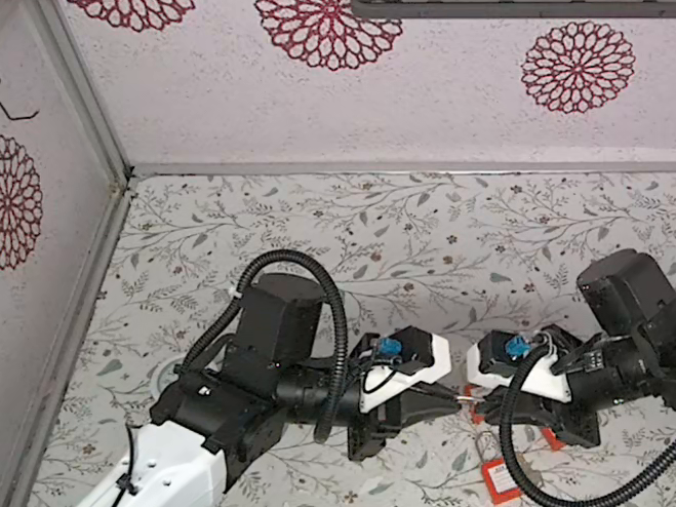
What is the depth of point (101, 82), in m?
1.14
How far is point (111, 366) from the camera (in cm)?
100.8
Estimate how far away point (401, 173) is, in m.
1.25
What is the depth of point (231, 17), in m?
1.06
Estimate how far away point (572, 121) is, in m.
1.23
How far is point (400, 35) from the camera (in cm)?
109.7
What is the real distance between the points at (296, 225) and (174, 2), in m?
0.36
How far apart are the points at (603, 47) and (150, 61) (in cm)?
66.3
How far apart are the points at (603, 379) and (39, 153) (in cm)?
84.4
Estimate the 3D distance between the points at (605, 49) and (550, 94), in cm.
11.2
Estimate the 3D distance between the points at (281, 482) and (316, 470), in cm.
4.3
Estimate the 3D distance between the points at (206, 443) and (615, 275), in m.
0.33
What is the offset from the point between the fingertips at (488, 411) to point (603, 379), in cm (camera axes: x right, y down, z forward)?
9.2, -4.9, -9.8
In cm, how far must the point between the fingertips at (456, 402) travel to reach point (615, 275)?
21.9
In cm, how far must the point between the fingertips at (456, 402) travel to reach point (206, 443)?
26.0
